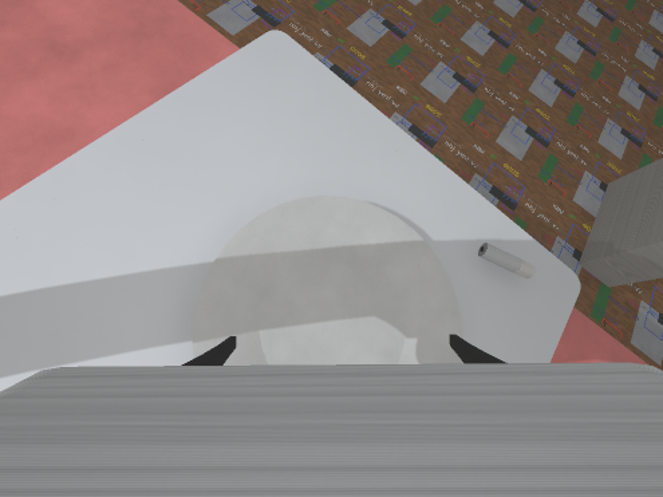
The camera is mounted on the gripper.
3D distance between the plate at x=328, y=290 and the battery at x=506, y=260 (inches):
6.5
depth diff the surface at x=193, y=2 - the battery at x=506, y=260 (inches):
35.0
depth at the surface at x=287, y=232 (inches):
10.5
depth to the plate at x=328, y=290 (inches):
10.6
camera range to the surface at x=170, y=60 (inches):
11.8
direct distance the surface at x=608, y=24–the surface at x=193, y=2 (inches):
84.5
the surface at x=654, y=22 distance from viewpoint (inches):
73.1
